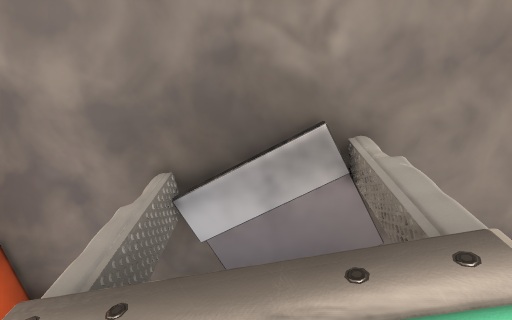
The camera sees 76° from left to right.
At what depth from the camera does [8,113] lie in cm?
17.8

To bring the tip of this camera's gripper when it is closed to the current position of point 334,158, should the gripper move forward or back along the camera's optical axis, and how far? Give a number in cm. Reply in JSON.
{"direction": "back", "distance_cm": 2.1}

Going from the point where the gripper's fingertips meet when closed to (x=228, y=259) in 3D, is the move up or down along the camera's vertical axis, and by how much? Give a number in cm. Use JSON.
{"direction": "down", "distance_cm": 5.0}

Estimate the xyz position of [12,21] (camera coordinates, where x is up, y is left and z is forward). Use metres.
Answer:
(0.068, 0.119, 0.162)

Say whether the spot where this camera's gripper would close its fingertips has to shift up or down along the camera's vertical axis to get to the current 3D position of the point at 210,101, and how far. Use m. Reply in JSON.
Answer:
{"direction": "up", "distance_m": 0.039}

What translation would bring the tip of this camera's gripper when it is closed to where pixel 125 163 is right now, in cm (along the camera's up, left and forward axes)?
(0.7, 7.7, 0.0)

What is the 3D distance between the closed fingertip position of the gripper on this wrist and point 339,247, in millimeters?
61

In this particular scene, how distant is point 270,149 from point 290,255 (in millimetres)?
68

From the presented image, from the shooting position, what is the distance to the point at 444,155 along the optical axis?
0.178 m

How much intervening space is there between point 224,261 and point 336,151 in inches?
3.64

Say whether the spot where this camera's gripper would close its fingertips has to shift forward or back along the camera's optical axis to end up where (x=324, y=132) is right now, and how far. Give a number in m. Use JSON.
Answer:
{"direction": "back", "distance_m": 0.025}

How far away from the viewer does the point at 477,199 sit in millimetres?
187

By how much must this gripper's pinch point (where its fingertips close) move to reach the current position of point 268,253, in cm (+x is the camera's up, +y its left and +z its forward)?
(-4.6, -0.4, 0.7)

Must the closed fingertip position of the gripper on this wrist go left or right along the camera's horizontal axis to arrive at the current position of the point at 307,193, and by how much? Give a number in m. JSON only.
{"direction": "right", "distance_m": 0.024}

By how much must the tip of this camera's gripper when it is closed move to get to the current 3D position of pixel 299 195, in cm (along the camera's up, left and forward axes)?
(-1.0, -1.9, -1.3)

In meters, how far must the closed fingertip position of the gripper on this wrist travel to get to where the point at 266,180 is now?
0.016

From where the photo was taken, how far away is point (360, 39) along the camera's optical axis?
0.160 meters

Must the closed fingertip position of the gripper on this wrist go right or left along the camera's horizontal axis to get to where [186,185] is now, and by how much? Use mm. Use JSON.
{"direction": "left", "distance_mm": 43}

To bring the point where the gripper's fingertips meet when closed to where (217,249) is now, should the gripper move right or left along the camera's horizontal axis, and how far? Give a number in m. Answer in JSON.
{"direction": "left", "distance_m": 0.026}

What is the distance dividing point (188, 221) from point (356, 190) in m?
0.092
